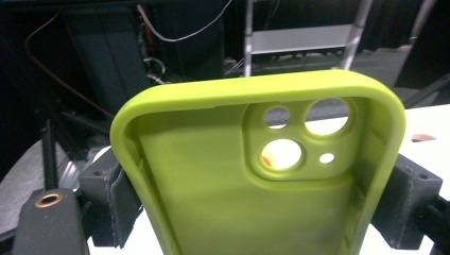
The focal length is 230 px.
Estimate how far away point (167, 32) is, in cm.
122.5
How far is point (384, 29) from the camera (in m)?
2.04
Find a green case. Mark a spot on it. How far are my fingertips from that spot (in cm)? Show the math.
Where the fingertips would meet: pixel (244, 142), depth ≈ 11.4 cm
Green case: pixel (230, 206), depth ≈ 8.5 cm
Forward = object depth - fingertip depth = 8.5 - 11.4 = -2.9 cm
Right of the fingertips ≈ -0.7 cm
Down from the fingertips ≈ 2.2 cm
Distance = √(forward² + right² + down²) = √((-2.9)² + (-0.7)² + 2.2²) = 3.7 cm
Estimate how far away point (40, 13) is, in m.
0.90
